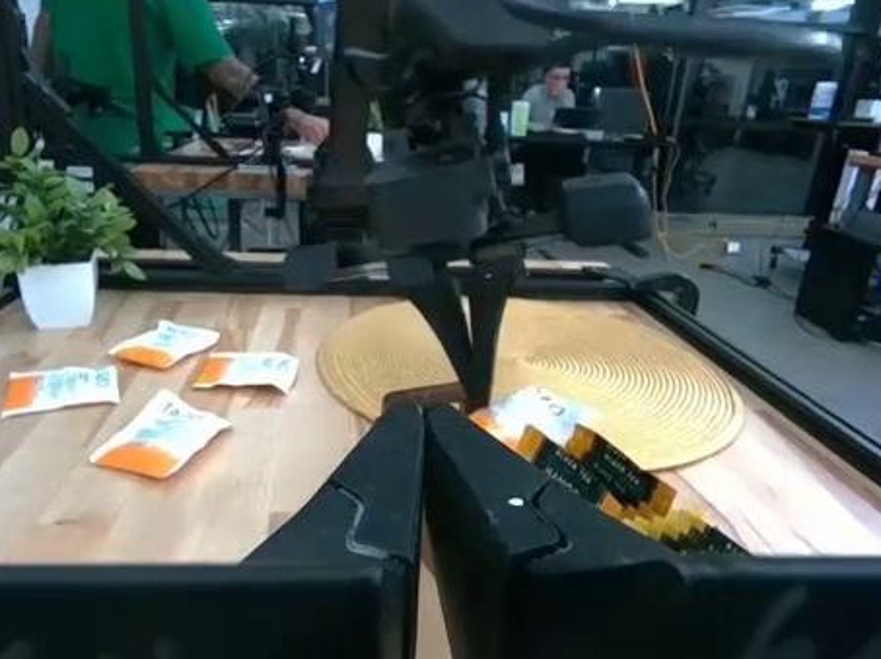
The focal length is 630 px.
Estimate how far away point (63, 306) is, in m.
0.574
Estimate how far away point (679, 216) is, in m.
4.157
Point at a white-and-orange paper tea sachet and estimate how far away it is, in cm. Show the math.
Position in the image: (230, 368)
Endpoints: (202, 368), (297, 374)
Size in pixels = √((297 − 202)² + (374 − 368)²) = 95 px
True size ≈ 8.0 cm
Distance from the camera = focal length × true size / size in pixels = 630 × 8.0 / 95 = 53.1 cm
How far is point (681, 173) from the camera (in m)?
4.097
